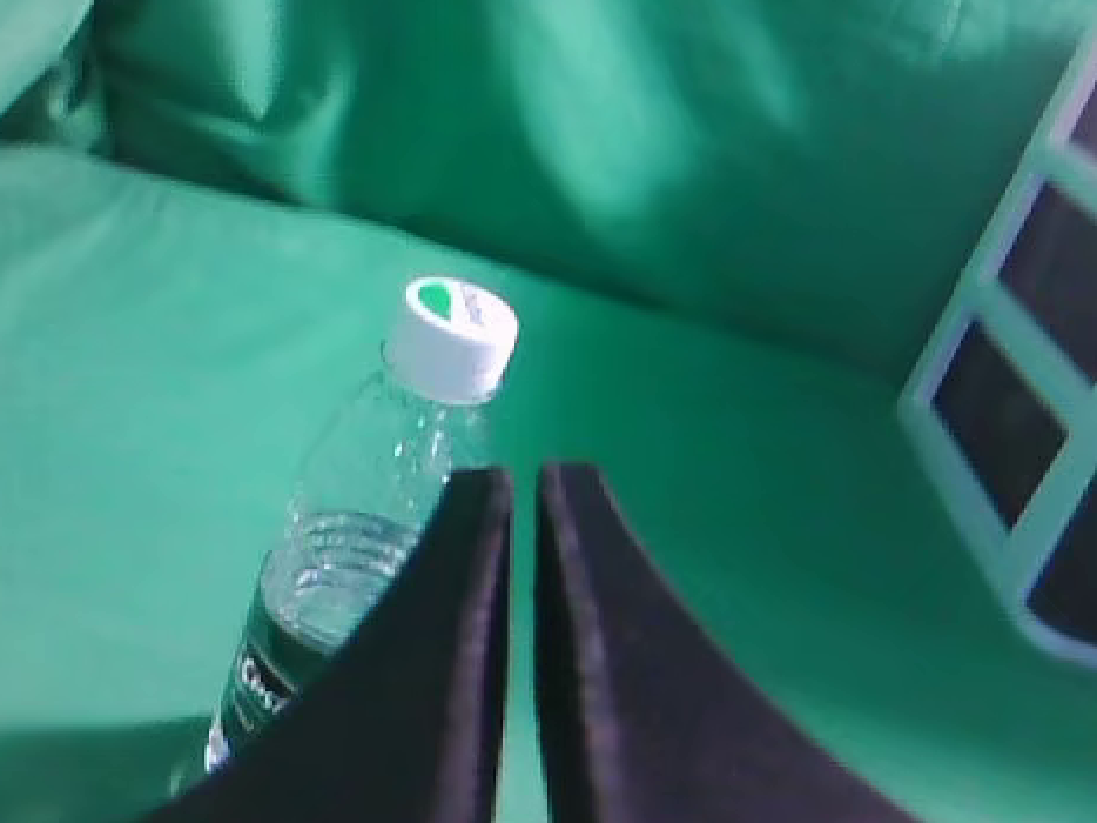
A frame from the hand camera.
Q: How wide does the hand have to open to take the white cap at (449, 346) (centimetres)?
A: About 2.9 cm
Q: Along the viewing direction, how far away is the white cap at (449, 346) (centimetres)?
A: About 27.6 cm
